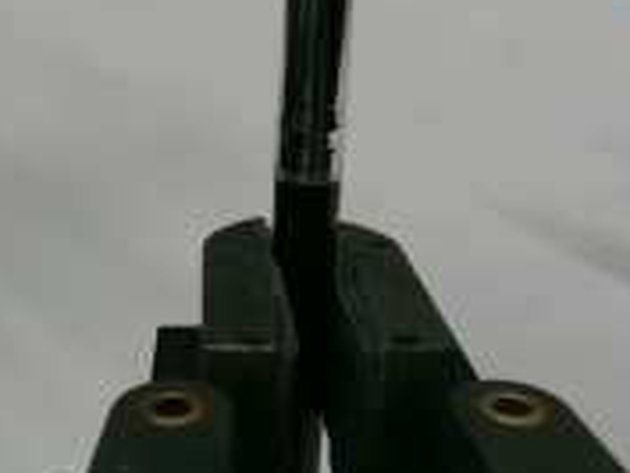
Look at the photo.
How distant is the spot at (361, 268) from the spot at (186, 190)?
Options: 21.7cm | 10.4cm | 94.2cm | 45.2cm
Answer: 21.7cm
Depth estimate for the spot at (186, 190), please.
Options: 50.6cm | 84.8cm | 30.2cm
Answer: 30.2cm
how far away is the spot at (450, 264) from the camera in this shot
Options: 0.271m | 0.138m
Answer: 0.271m
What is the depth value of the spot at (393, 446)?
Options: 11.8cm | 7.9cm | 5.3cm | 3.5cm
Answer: 7.9cm
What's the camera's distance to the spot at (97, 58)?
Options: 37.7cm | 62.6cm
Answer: 37.7cm
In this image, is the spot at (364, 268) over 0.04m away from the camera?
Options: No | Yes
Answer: Yes
